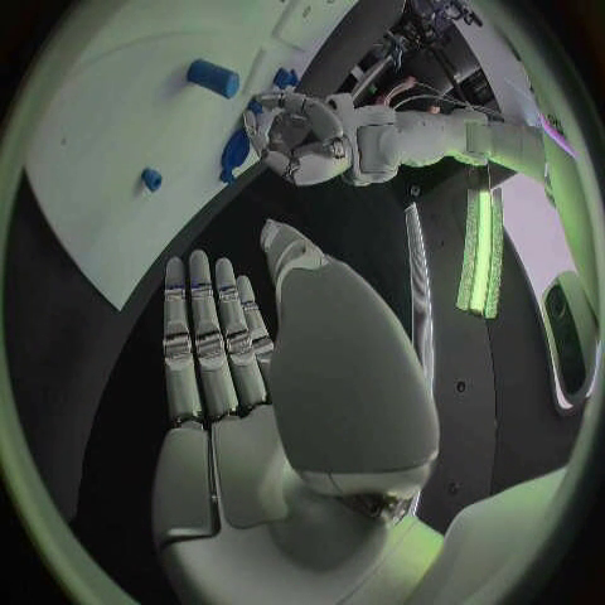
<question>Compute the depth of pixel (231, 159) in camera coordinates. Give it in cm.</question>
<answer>21.5</answer>
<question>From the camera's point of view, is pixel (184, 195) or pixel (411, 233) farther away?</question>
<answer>pixel (411, 233)</answer>
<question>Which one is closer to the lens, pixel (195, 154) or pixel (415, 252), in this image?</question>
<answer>pixel (195, 154)</answer>
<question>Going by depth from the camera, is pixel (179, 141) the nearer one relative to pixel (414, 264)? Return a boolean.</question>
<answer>true</answer>
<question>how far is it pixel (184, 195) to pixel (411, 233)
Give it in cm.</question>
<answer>303.7</answer>
